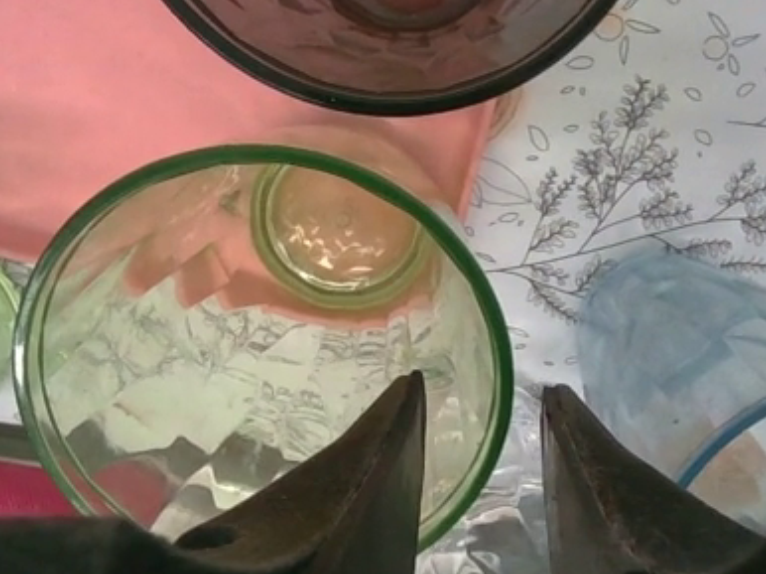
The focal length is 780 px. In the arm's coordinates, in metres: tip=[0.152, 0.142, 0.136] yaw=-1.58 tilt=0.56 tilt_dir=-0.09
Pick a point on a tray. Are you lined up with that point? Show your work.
Tray: pixel (14, 46)
Where the gripper would land: (482, 399)
Error right in the picture ~ -0.140 m
Error up in the picture ~ 0.066 m
Picture right, in the arm's axes = (cos(yaw), sin(yaw)) = (cos(-1.58), sin(-1.58)) = (-0.009, -1.000)
Picture up, in the arm's axes = (-sin(yaw), cos(yaw)) = (1.000, -0.009)
Move = error right * picture right + error up * picture up = -0.140 * (-0.009, -1.000) + 0.066 * (1.000, -0.009) = (0.067, 0.139) m
New position = tip + move = (0.152, 0.142) + (0.067, 0.139) = (0.219, 0.281) m
Distance to move = sqrt(0.067**2 + 0.139**2) = 0.154 m
Lined up (within 0.02 m)? 0.154 >= 0.02, so no
